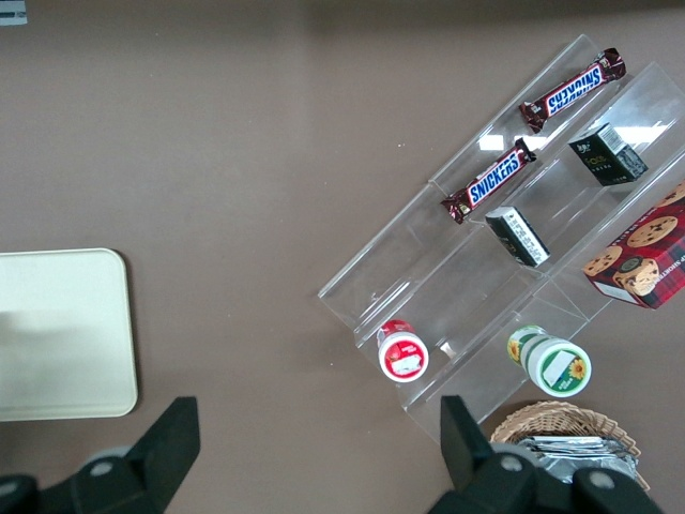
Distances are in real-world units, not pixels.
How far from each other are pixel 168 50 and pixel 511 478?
66.4 centimetres

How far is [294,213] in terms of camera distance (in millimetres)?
616

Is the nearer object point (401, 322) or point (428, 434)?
point (401, 322)

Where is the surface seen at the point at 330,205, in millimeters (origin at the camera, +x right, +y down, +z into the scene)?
(-27, -70, 615)

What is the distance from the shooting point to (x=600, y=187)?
597mm

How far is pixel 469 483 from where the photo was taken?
0.322 ft

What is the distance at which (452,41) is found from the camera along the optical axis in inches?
23.34

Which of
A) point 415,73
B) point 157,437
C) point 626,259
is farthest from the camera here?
point 415,73

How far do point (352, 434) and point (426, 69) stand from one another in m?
0.545

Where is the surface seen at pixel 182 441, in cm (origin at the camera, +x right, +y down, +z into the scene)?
(-5.0, 5.6, 12.7)

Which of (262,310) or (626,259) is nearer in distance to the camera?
(626,259)

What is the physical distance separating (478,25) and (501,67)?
66 millimetres

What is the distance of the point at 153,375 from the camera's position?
0.641m

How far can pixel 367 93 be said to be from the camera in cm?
60.0

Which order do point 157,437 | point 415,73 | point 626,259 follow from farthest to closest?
point 415,73, point 626,259, point 157,437

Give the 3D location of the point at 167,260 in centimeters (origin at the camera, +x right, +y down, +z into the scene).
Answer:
(-26.6, 1.0, 62.4)

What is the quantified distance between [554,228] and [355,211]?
0.284m

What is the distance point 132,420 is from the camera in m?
0.649

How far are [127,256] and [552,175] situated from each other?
0.619 meters

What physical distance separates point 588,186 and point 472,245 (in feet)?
0.587

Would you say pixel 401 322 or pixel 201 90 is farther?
pixel 201 90

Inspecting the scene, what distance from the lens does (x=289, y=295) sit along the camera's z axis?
62.8 centimetres

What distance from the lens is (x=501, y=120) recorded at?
59.7cm
